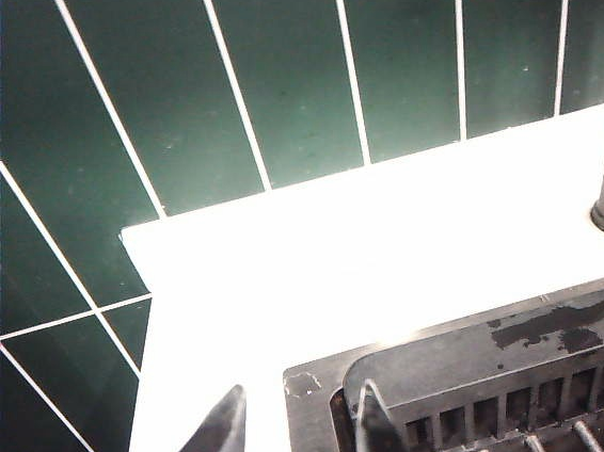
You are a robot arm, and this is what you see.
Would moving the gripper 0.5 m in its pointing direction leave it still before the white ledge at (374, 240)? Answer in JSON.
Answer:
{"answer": false}
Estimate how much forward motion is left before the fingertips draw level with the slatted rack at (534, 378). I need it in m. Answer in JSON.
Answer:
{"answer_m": 0.127}
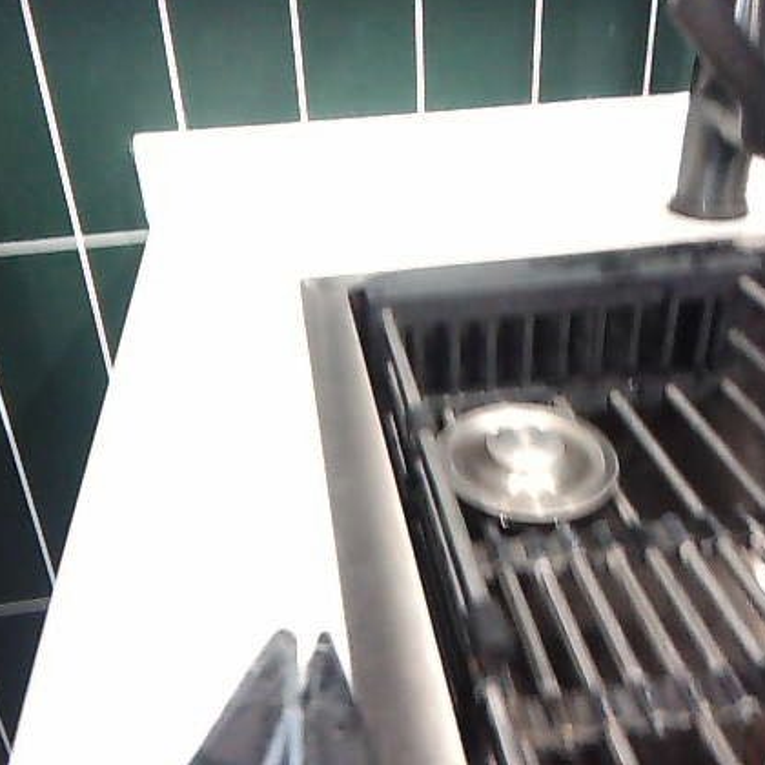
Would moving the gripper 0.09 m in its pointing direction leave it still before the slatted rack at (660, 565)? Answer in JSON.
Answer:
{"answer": true}
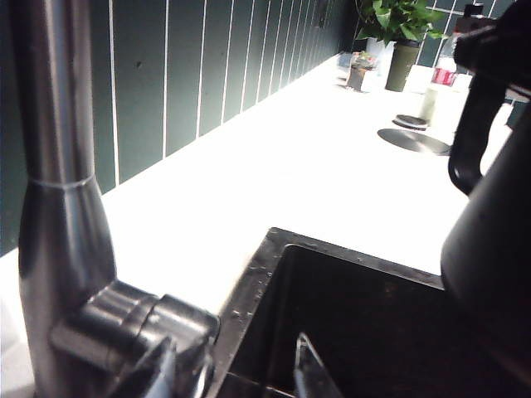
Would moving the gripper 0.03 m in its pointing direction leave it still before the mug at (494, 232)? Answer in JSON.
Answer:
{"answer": true}
